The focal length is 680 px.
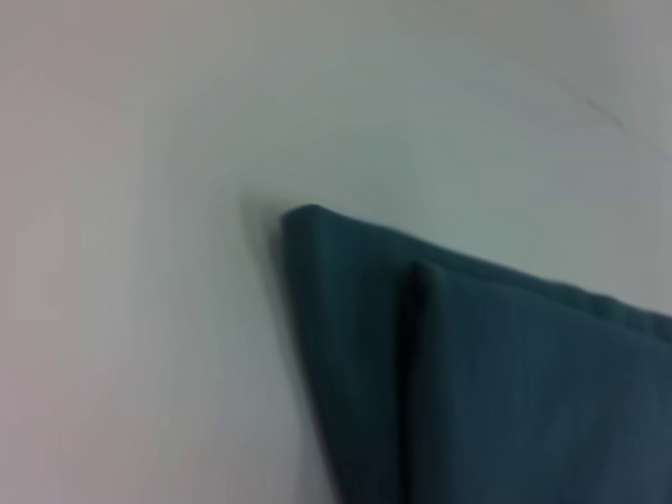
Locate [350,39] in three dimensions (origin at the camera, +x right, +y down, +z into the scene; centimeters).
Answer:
(0.6, -8.6, 27.9)

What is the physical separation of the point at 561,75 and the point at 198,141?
0.888ft

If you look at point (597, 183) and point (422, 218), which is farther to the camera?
point (597, 183)

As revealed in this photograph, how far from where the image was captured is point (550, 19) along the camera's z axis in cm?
42.7

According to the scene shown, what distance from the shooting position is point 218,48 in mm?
227

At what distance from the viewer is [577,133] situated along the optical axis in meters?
0.382

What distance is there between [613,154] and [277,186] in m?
0.258

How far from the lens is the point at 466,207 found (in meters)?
0.281

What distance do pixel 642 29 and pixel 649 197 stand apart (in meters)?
0.202

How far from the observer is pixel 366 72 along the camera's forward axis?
0.276 metres

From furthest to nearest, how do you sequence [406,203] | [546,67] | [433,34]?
[546,67] → [433,34] → [406,203]

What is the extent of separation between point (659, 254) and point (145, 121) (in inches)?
11.79

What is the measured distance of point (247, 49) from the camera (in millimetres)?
236

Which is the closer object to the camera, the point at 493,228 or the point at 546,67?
the point at 493,228

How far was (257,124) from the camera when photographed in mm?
224

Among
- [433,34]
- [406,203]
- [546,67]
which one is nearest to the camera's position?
[406,203]

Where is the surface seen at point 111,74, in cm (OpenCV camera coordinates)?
(-6.4, -5.0, 19.4)

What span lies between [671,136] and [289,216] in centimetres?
36.2

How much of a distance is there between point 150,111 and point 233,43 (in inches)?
1.97

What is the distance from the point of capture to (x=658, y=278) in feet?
1.203

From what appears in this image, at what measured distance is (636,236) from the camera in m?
0.373

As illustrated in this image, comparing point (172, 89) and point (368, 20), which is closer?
point (172, 89)

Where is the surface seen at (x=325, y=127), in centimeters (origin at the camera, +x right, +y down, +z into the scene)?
(-0.4, -4.5, 24.5)
